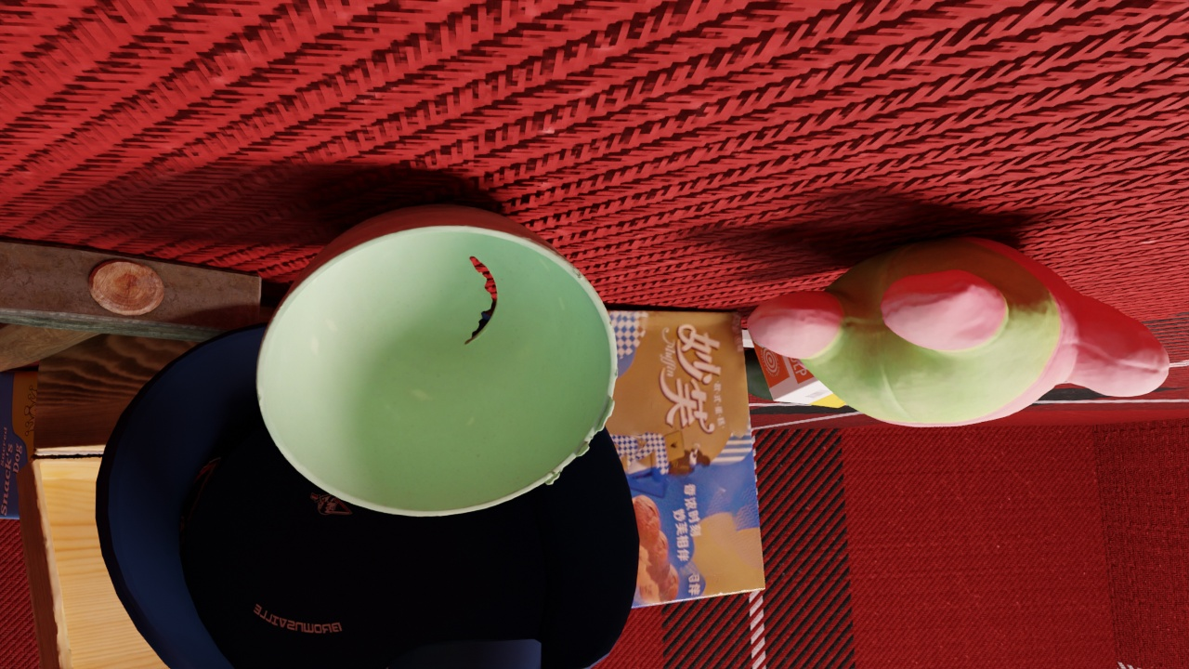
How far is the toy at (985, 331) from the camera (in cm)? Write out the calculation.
Edges: (750, 318), (1167, 374)
Actual size ~ 22.6 cm
Size in pixels = sqrt((1167 - 750)**2 + (374 - 318)**2) = 421 px
Focal length ~ 850 px
Distance = focal length * actual size / size in pixels = 850 * 22.6 / 421 = 45.6 cm
